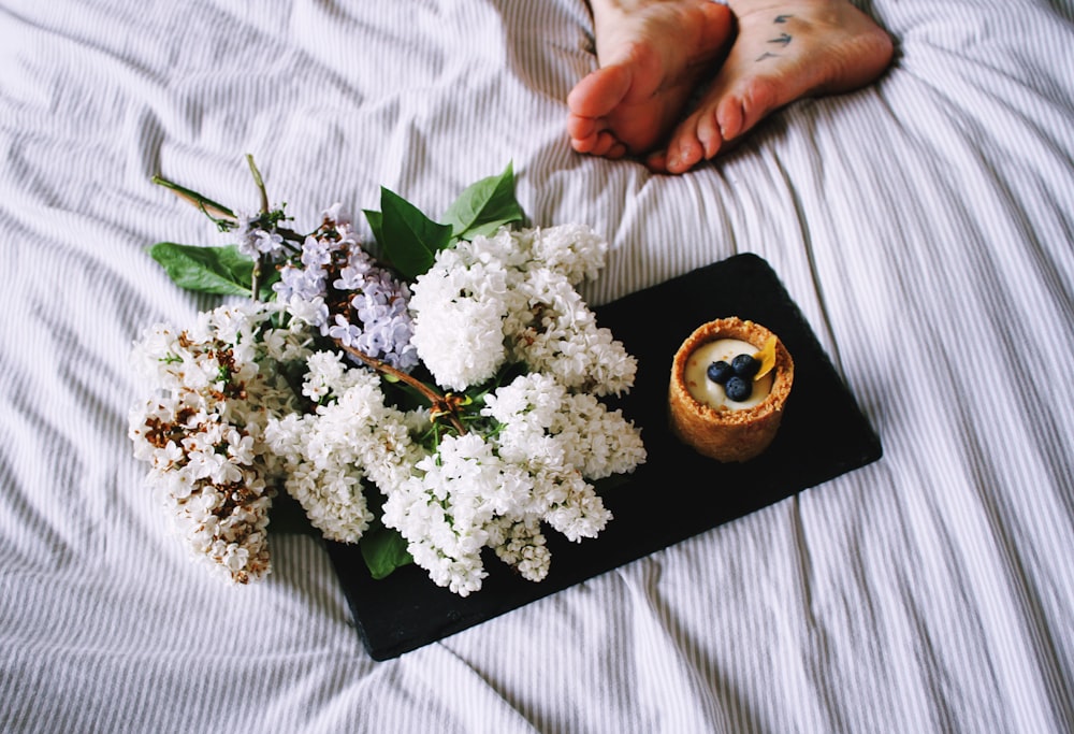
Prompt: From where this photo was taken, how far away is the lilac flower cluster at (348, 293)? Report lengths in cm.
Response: 59.4 cm

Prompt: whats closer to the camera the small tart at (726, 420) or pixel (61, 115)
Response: The small tart at (726, 420)

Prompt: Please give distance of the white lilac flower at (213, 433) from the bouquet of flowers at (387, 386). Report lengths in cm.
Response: 10.3 cm

